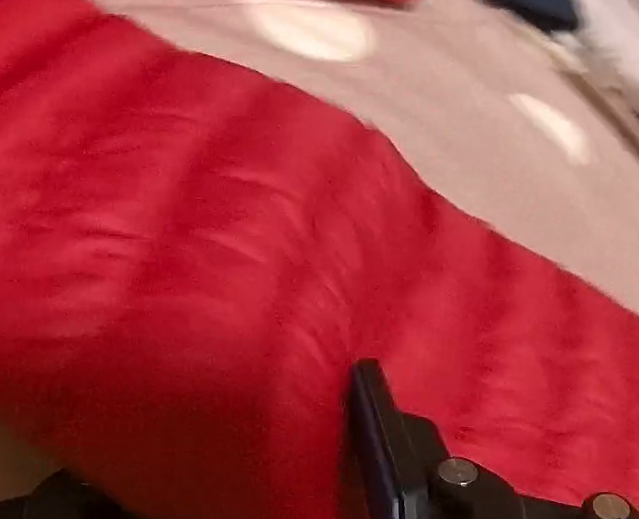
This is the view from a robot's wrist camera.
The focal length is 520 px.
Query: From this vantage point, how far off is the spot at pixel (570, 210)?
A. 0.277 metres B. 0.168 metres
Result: A
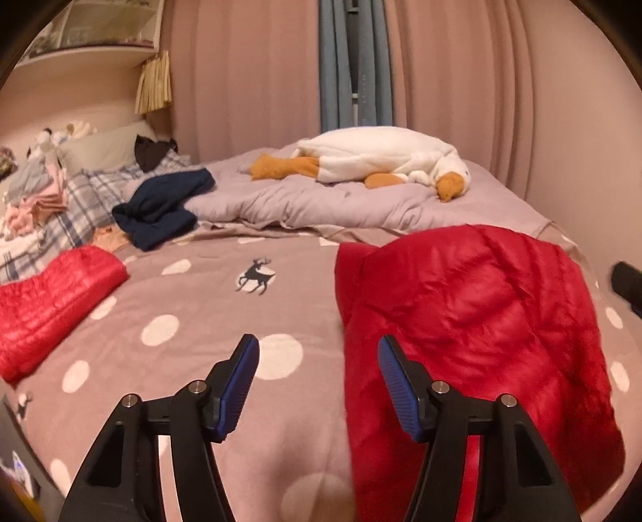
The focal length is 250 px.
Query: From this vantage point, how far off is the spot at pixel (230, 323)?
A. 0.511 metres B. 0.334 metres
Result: B
